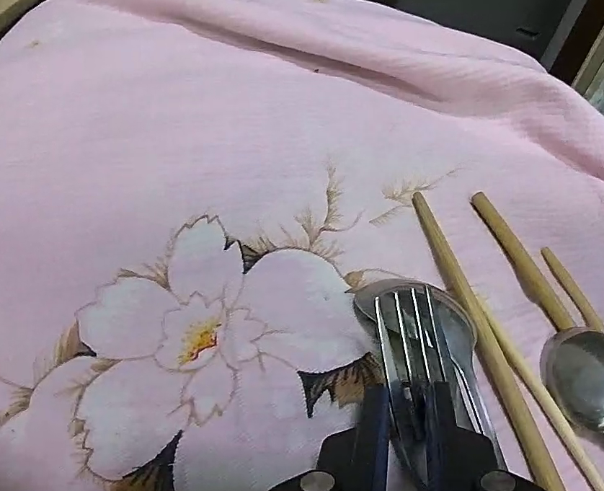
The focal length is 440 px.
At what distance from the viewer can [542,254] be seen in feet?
0.61

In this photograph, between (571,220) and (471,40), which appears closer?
(571,220)

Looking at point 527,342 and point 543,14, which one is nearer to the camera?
point 527,342

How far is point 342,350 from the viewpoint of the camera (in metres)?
0.14

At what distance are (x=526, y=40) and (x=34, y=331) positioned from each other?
4.263 ft

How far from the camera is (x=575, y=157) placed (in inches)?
9.65

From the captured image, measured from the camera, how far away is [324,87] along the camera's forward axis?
0.806 feet

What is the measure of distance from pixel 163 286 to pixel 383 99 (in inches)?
6.74

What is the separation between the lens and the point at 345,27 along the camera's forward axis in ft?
0.89

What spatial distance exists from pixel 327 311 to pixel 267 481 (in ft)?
0.20

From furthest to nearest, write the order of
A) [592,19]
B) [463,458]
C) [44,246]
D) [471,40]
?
[592,19], [471,40], [44,246], [463,458]

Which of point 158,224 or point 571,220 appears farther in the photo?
point 571,220

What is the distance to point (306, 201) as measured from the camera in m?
0.18

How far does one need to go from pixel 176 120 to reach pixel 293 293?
11.2 cm

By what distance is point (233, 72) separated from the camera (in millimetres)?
241

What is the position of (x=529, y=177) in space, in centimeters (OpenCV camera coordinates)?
(12.8, -4.2, 22.8)

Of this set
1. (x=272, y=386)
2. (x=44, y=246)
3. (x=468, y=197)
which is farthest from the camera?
(x=468, y=197)

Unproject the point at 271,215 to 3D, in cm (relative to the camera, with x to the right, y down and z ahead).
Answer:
(-1.2, -1.2, 17.5)

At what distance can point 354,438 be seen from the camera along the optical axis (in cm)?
9.4

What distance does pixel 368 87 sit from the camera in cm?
25.5

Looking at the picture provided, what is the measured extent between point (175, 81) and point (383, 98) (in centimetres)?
12.1

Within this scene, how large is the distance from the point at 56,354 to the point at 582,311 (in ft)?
0.68

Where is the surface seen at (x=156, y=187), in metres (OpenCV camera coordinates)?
(-0.061, -0.024, 0.177)
